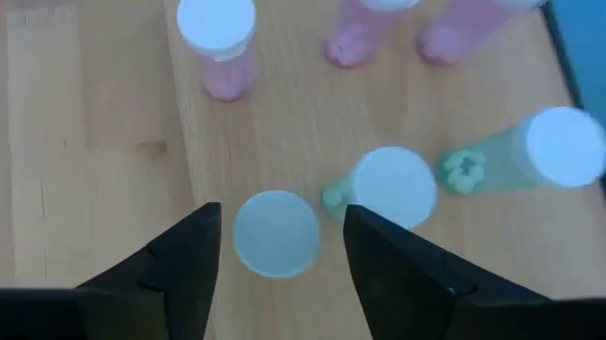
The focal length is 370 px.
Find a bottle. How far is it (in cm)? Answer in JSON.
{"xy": [217, 9], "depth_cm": 12.3}
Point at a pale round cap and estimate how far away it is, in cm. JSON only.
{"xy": [277, 240], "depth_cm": 11.2}
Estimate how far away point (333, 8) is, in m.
0.19
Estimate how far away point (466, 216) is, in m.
0.18
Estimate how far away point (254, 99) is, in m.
0.18
